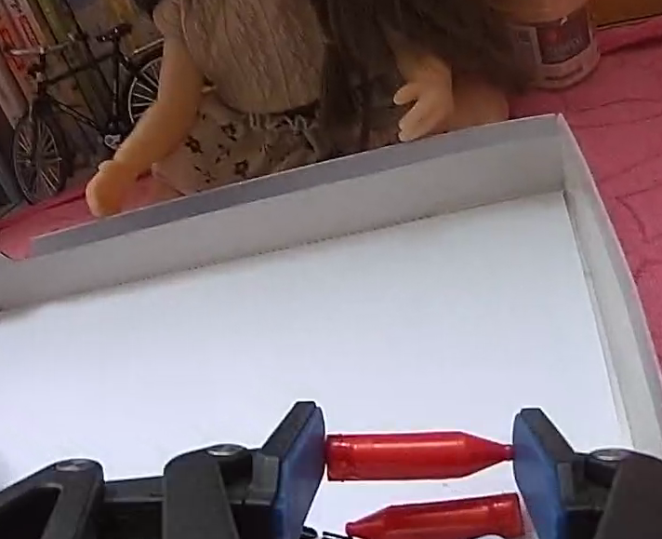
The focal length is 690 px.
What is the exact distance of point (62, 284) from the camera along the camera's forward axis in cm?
32.6

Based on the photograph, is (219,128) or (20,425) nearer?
(20,425)

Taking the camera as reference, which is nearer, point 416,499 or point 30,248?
point 416,499

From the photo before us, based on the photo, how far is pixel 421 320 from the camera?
0.234 meters

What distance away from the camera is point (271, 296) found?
0.896 ft

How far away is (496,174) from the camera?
0.261 meters

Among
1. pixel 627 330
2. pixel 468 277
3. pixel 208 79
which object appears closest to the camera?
pixel 627 330

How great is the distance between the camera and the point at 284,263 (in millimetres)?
286

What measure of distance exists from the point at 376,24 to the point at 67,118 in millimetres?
245

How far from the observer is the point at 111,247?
309 mm

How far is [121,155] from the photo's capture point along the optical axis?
32.7cm

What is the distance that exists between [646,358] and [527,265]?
0.087m

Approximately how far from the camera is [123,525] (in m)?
0.089

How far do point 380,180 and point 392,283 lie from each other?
0.043 m

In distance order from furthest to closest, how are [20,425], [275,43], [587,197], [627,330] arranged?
[275,43] → [20,425] → [587,197] → [627,330]

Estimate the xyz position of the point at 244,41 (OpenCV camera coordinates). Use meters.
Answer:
(-0.042, -0.107, 0.315)

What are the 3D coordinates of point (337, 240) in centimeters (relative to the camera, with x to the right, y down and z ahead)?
(0.3, -1.2, 28.5)

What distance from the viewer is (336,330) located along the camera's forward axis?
0.803ft

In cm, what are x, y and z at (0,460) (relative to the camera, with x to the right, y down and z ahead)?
(-13.6, 7.6, 25.1)

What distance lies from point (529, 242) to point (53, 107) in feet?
1.097

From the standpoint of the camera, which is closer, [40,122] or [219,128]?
[219,128]

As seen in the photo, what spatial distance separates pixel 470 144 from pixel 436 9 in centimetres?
7.0

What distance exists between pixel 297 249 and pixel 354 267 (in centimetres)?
3.3
